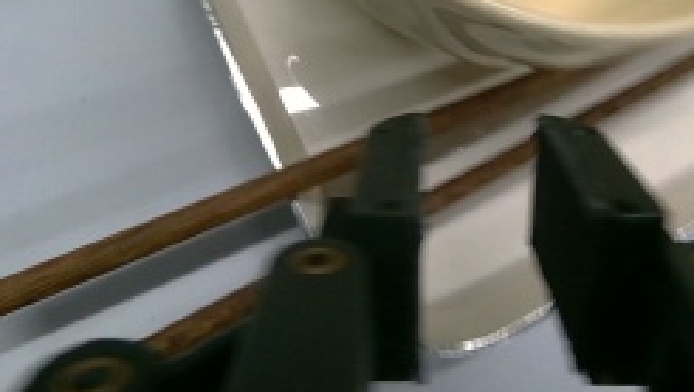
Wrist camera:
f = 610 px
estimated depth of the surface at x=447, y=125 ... 15.5 centimetres
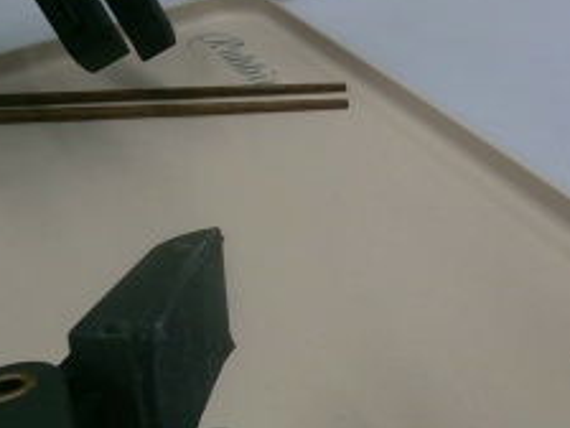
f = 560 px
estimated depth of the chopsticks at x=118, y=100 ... 33.7 centimetres
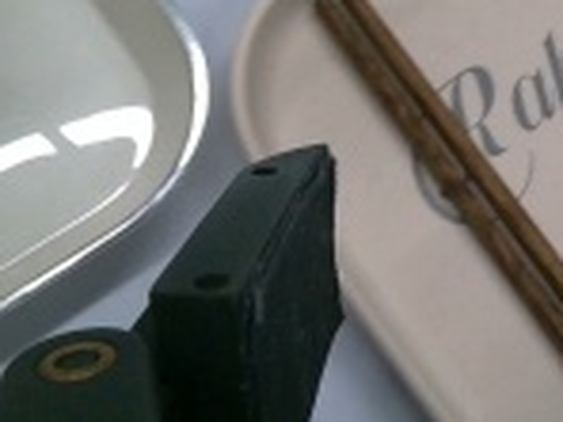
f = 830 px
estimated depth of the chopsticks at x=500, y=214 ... 17.5 centimetres
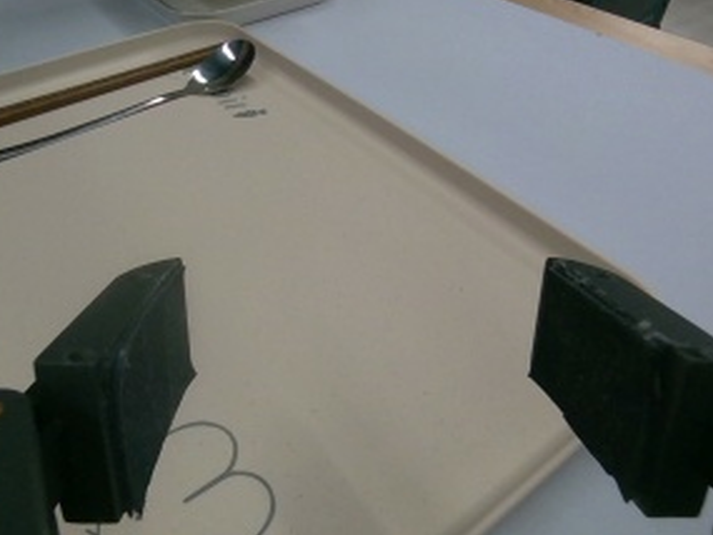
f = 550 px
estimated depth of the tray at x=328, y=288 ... 22.8 centimetres
